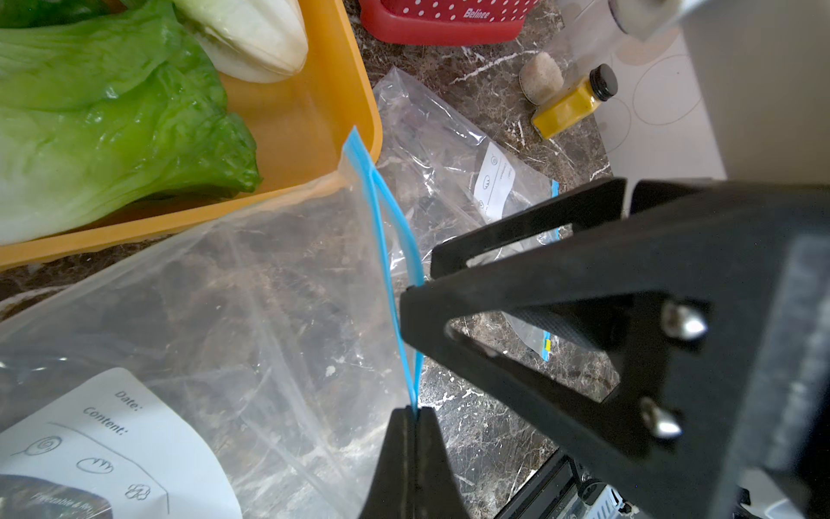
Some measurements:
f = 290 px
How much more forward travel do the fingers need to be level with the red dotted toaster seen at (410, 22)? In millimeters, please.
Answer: 341 millimeters ahead.
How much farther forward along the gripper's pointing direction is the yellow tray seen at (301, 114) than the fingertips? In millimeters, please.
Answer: Close to 250 millimeters.
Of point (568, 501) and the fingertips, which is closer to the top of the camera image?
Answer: The fingertips are closer to the top edge than point (568, 501).
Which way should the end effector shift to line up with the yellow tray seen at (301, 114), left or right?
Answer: Left, I think.
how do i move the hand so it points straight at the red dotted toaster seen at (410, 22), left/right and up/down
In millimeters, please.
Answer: 0 millimeters to the left and 163 millimeters up, then it's aligned.
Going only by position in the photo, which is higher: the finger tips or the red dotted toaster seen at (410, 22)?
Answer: The red dotted toaster seen at (410, 22) is higher in the photo.
